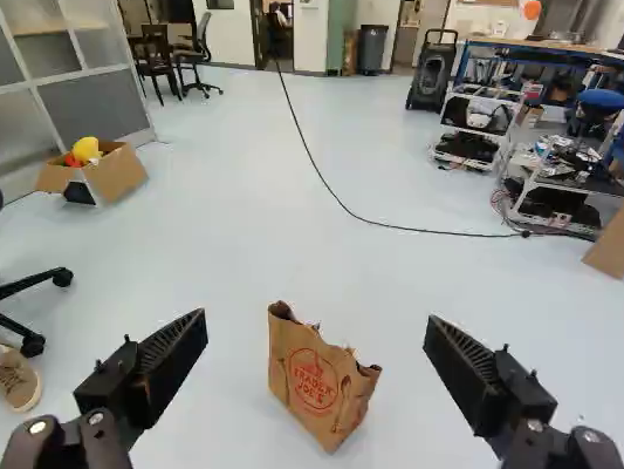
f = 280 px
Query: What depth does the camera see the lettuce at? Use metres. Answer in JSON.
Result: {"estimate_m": null}
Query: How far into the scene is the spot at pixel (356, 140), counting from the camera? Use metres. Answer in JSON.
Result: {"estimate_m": 3.11}
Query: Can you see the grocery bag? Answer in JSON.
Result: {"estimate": true}
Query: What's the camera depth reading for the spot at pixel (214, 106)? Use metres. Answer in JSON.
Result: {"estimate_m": 4.11}
